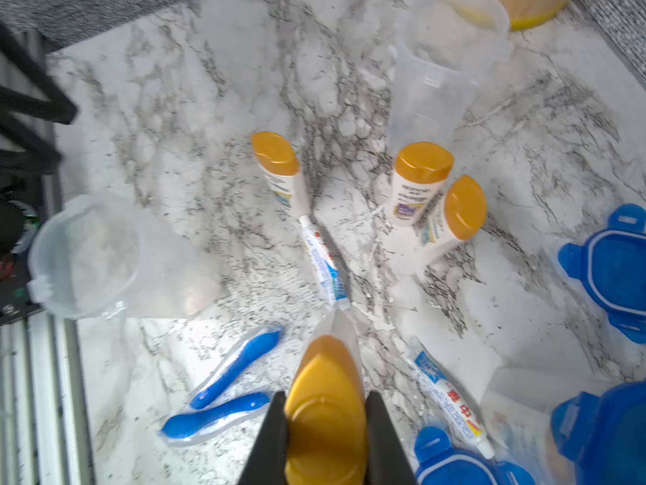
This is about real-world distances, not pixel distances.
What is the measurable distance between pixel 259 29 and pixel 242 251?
0.988 feet

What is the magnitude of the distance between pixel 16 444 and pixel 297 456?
1.309 feet

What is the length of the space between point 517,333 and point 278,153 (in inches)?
10.98

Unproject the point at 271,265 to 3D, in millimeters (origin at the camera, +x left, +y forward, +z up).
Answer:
(57, 332, -23)

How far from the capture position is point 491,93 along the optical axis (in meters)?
0.36

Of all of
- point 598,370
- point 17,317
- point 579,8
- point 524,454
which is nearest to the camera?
point 524,454

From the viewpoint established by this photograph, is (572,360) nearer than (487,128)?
Yes

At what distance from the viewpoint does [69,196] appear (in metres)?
0.38

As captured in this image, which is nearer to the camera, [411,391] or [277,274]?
[411,391]

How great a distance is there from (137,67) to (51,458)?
446mm

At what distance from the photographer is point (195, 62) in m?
0.42

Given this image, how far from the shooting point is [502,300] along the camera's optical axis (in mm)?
303

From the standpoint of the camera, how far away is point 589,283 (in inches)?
11.46

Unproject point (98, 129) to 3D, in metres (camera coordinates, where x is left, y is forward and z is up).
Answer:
(0.299, 0.401, 0.139)

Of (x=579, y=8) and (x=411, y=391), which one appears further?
(x=579, y=8)

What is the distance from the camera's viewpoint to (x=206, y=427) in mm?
282

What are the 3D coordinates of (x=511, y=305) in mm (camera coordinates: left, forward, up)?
(-192, 301, -59)

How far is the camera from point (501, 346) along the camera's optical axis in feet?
0.96

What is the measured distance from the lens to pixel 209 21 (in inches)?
17.12

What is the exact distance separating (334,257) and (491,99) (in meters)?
0.27

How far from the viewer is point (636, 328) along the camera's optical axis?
0.28 meters

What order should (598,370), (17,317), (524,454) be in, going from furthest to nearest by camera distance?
1. (17,317)
2. (598,370)
3. (524,454)
